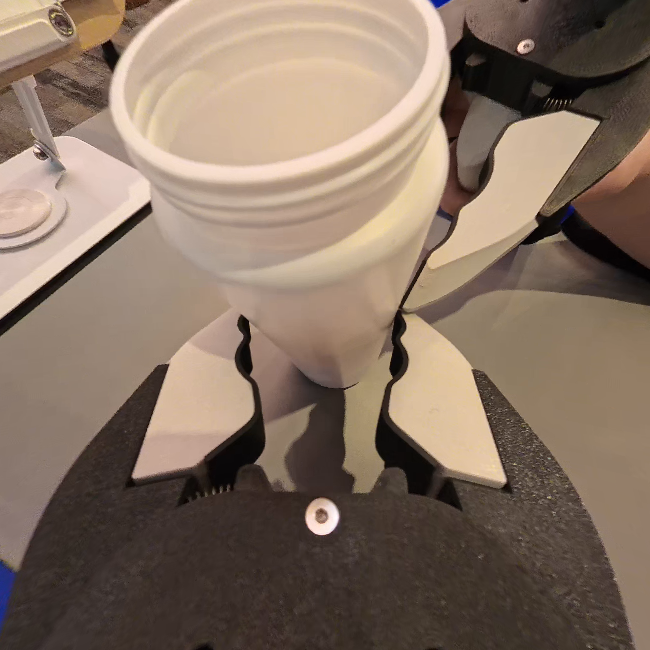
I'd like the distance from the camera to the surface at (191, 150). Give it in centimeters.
about 6.4 cm
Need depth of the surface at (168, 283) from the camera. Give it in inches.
about 10.2 in
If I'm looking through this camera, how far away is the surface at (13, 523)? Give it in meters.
about 0.178 m
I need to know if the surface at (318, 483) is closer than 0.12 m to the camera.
no
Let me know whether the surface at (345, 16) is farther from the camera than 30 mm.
yes
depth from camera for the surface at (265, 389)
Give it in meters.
about 0.224 m
